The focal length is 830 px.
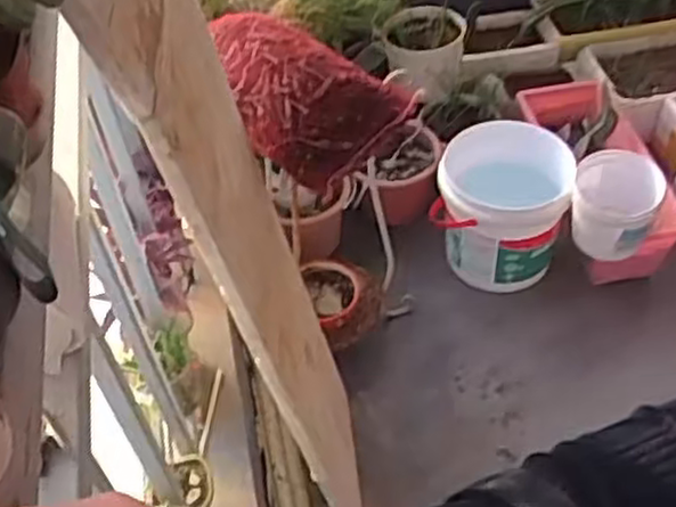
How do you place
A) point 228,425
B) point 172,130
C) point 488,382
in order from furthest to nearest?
point 488,382 > point 228,425 > point 172,130

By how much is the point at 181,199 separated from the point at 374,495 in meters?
0.787

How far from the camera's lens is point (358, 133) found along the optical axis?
1.095m

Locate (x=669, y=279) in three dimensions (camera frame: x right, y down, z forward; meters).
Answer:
(0.700, 0.055, 1.725)

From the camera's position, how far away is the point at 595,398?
1564 millimetres

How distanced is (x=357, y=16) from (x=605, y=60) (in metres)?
0.701

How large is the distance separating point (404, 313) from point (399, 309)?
0.050ft

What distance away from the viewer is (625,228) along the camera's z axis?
146.3cm

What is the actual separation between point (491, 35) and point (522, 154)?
519 mm

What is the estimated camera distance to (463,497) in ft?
0.994

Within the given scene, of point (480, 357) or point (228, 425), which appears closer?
point (228, 425)

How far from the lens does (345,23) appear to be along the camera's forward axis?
1779mm

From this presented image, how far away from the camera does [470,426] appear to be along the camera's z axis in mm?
1519

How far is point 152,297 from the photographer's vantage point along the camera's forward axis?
103.8cm

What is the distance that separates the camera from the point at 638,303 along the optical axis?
170.2 centimetres

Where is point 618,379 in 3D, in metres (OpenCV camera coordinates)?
(0.540, 0.244, 1.583)

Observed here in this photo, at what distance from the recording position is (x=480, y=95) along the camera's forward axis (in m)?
1.975

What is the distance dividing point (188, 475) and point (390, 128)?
0.525 metres

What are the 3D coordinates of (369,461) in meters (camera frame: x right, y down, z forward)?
(0.056, 0.360, 1.438)

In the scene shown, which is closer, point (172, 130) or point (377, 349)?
point (172, 130)

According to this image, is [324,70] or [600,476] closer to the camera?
[600,476]

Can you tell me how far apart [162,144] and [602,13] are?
1.749 meters

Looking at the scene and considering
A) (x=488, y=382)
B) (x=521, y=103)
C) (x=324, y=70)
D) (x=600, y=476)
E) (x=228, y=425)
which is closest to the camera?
(x=600, y=476)
